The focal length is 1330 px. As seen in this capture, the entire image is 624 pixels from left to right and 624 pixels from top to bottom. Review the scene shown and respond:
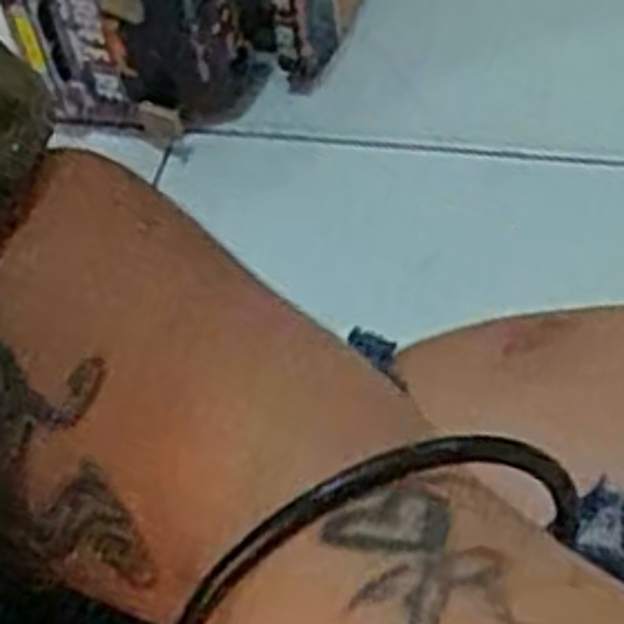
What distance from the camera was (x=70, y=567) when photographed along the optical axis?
10.14 inches

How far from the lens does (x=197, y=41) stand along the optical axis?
687 millimetres

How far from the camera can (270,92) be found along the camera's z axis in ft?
2.409

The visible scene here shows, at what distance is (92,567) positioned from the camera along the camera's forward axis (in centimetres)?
25.0

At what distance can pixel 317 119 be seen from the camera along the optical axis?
2.423 feet

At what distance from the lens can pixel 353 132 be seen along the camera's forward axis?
731mm
